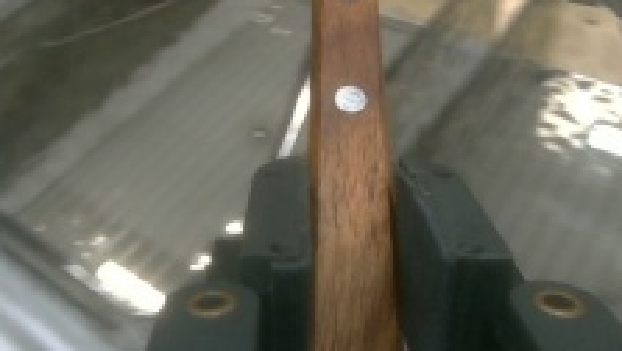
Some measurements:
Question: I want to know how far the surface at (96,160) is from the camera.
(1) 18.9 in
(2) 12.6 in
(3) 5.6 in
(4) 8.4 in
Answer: 2

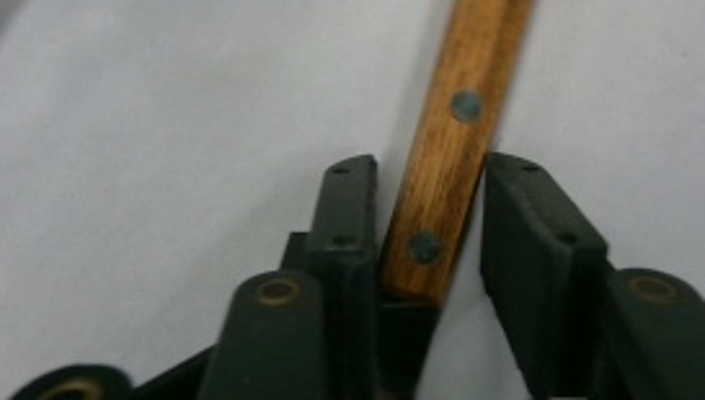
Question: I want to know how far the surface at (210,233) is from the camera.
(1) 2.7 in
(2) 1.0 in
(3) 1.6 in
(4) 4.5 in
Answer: 4

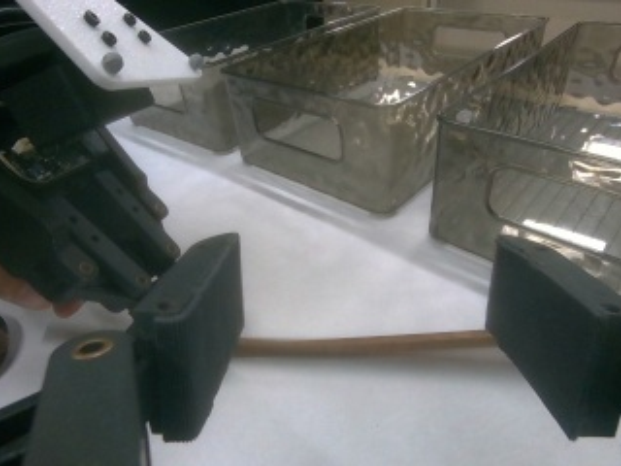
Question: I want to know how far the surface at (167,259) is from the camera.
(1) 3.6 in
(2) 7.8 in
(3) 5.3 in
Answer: 2

